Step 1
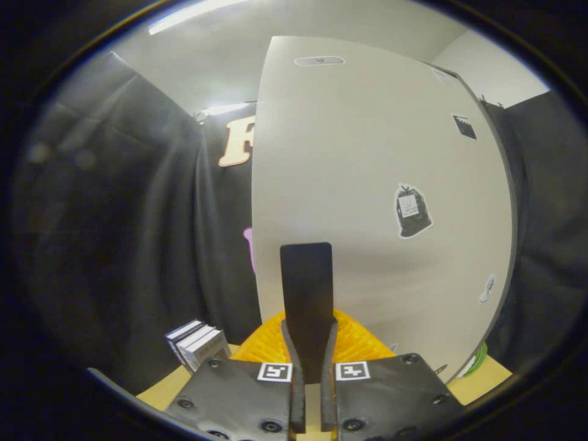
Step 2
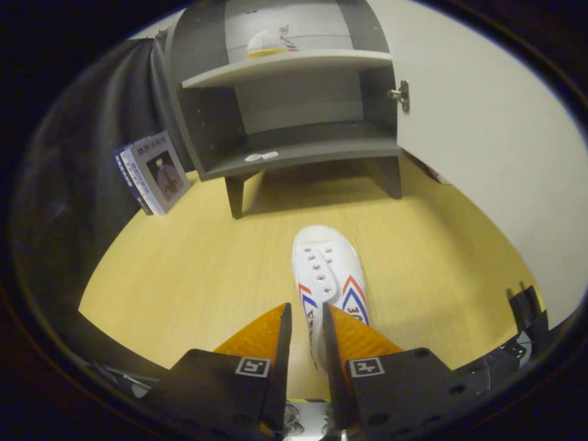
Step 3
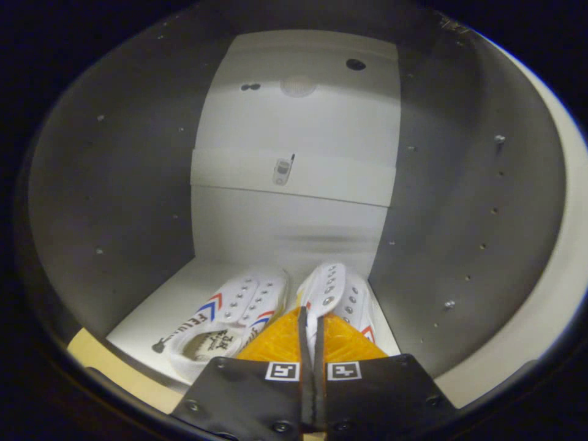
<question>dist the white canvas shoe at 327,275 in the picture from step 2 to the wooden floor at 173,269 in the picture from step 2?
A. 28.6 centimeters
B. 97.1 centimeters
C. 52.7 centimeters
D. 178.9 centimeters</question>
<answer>A. 28.6 centimeters</answer>
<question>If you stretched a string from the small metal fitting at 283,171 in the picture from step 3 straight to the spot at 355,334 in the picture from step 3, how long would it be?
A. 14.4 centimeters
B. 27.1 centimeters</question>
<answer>B. 27.1 centimeters</answer>
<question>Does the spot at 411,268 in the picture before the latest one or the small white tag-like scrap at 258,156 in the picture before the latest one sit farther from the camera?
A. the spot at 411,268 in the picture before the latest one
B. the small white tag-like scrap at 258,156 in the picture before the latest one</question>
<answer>B. the small white tag-like scrap at 258,156 in the picture before the latest one</answer>
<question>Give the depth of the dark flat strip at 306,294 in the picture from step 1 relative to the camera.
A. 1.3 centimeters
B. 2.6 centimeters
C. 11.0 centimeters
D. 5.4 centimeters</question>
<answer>C. 11.0 centimeters</answer>
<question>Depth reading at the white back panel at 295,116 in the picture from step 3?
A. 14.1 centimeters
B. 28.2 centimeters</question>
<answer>B. 28.2 centimeters</answer>
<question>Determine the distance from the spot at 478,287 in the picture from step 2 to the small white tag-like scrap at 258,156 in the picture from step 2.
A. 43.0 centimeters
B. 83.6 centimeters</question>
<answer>A. 43.0 centimeters</answer>
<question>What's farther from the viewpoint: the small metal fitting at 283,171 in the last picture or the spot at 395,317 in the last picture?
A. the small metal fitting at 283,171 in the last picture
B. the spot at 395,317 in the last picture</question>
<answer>A. the small metal fitting at 283,171 in the last picture</answer>
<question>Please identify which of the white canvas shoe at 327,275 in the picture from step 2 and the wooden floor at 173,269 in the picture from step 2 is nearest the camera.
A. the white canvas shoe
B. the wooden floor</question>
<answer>A. the white canvas shoe</answer>
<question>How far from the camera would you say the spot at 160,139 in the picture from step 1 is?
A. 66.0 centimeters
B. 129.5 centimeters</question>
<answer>A. 66.0 centimeters</answer>
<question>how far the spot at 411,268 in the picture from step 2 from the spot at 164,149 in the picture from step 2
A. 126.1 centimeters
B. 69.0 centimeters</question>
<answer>B. 69.0 centimeters</answer>
